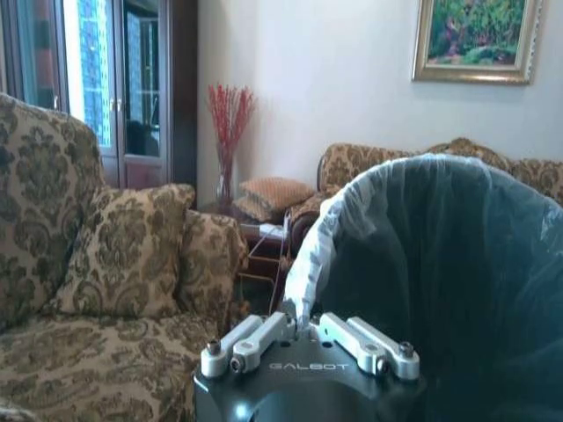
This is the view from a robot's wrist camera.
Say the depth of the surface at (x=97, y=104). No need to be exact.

231 cm

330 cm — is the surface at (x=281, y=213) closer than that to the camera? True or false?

True

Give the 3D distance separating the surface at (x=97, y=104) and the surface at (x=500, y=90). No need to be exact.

315 cm

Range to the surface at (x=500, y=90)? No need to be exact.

215 cm

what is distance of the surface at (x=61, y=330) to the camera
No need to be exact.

88 cm

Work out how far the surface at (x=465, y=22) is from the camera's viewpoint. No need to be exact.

212 cm

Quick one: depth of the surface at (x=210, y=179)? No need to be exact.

262 cm

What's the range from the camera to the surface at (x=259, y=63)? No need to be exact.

244 cm

